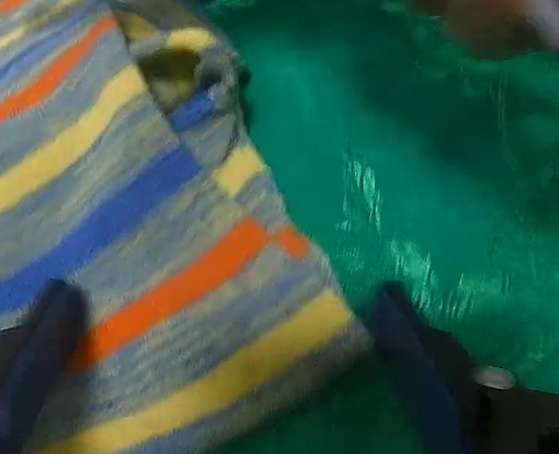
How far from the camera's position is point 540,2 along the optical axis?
0.185ft

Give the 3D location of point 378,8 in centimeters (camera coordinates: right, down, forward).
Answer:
(4.6, -9.3, 17.3)

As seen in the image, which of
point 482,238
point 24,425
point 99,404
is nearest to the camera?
point 24,425

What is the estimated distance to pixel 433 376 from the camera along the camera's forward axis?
85 millimetres

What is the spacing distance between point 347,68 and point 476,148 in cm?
5.7

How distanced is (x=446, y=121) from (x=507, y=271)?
0.193 ft

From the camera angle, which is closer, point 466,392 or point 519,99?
point 466,392

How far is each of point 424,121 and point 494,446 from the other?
0.382 ft

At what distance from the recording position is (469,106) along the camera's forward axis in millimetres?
155

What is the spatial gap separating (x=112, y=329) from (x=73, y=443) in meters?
0.03

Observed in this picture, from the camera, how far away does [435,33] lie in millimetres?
171

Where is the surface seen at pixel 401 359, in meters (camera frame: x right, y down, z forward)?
(0.029, 0.031, 0.098)

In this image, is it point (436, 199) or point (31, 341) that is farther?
point (436, 199)

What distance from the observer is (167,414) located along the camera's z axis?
0.10m

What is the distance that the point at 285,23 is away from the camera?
0.17 m

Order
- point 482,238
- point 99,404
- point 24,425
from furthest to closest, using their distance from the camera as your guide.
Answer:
point 482,238 → point 99,404 → point 24,425

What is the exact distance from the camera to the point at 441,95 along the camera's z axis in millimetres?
157

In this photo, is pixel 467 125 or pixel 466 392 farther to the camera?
pixel 467 125

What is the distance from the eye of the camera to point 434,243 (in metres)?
0.13

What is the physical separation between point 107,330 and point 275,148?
0.247 ft

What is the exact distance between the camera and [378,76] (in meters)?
0.16

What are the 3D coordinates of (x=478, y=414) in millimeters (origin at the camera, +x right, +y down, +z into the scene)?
(38, 36, 72)

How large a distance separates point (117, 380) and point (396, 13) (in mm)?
175
